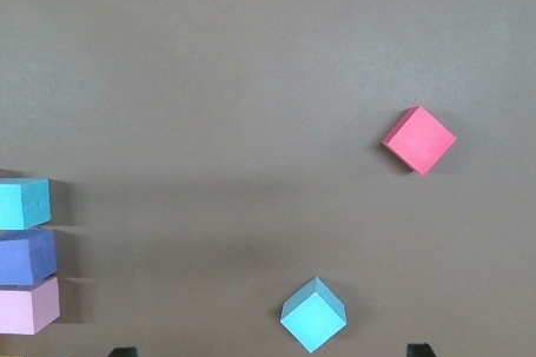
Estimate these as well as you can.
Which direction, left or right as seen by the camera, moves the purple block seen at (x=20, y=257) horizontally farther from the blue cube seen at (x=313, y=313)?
Left

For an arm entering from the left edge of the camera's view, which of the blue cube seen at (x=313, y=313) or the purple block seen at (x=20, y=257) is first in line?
The purple block

